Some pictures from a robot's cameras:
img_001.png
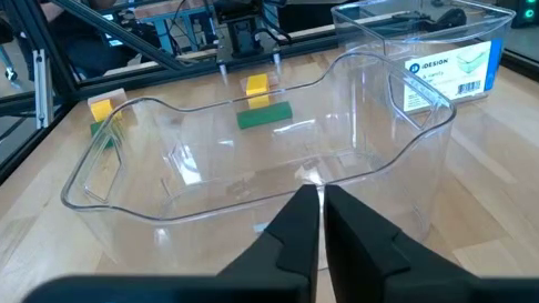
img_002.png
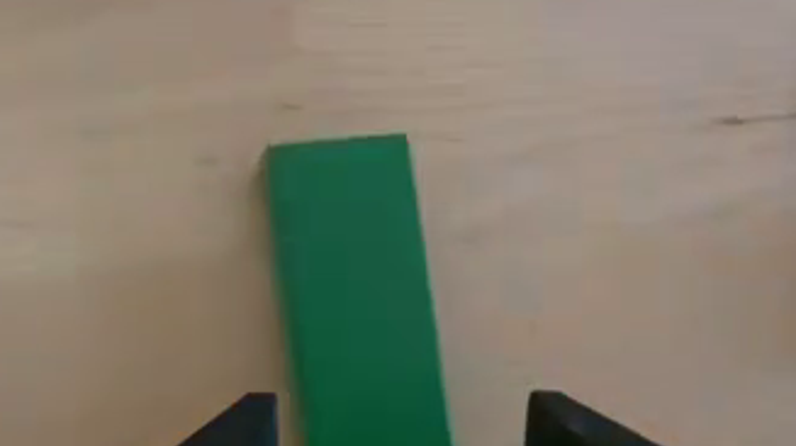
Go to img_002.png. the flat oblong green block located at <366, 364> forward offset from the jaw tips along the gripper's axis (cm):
1
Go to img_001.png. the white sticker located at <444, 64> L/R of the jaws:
right
